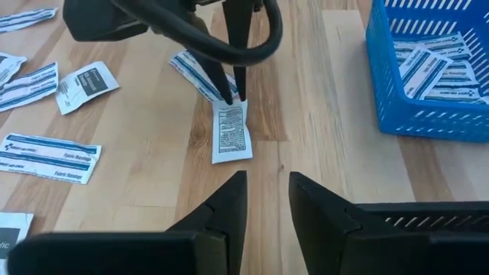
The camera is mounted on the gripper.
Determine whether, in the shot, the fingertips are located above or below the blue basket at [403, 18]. below
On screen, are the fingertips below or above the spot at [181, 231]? above
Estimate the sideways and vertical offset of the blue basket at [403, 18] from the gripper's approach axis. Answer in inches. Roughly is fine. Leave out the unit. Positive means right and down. [6, -3]
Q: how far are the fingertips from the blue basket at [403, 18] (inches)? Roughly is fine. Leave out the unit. 10
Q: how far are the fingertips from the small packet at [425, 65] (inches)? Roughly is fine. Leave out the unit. 9
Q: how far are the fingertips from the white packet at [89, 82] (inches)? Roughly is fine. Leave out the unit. 9
